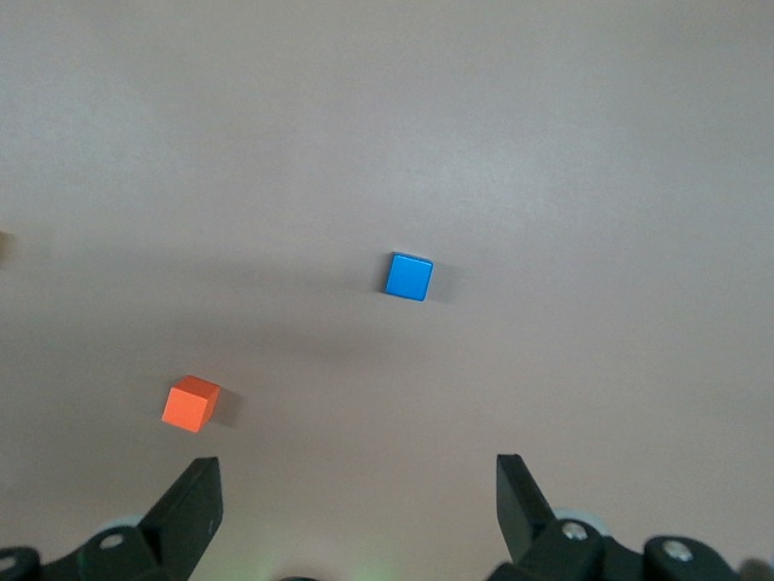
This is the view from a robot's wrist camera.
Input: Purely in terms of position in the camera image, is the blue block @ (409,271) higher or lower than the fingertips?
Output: Higher.
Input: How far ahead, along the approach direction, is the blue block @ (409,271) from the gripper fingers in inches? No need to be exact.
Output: About 17 inches.
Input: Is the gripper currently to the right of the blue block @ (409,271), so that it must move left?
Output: No.
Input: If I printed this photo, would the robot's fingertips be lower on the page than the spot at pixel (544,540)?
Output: No.
